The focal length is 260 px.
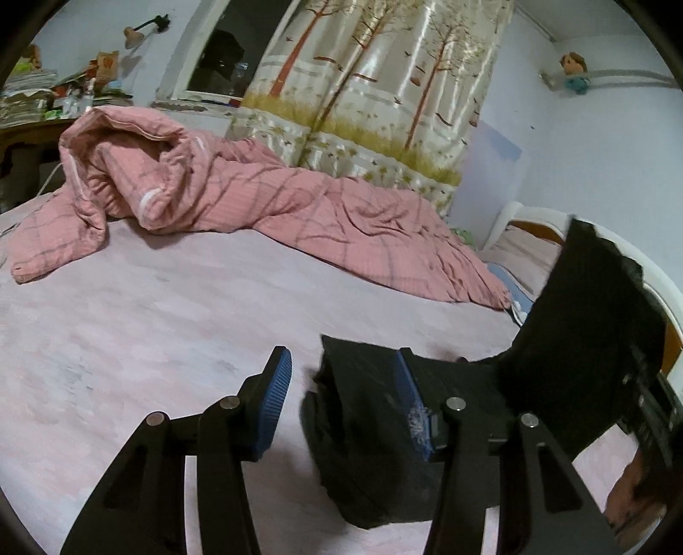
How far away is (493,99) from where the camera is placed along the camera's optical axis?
1.076m

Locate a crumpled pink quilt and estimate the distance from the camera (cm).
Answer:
(239, 192), 54.5 cm

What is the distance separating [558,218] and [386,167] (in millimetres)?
971

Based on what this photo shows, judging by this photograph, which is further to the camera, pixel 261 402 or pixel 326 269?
pixel 326 269

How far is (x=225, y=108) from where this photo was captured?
1031mm

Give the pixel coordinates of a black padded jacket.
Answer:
[366,436]

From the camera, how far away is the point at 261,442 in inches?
2.60

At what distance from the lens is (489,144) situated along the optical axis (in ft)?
3.999

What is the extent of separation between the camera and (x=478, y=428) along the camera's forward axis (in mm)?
61

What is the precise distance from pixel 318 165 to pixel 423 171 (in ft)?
1.731

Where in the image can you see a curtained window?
(366, 90)

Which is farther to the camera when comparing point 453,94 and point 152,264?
point 453,94

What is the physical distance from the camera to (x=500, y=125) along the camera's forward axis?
3.804 ft

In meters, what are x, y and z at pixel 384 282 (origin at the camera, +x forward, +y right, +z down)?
(0.606, 0.104, -0.007)

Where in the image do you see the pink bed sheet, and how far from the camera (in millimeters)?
[149, 325], 253 millimeters

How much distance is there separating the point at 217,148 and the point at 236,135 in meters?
0.411

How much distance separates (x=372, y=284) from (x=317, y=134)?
871 mm

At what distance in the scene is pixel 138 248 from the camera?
367 mm

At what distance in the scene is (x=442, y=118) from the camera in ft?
3.508

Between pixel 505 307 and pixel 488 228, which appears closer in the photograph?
pixel 505 307

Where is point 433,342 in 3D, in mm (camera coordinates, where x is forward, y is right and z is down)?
(480, 182, 111)
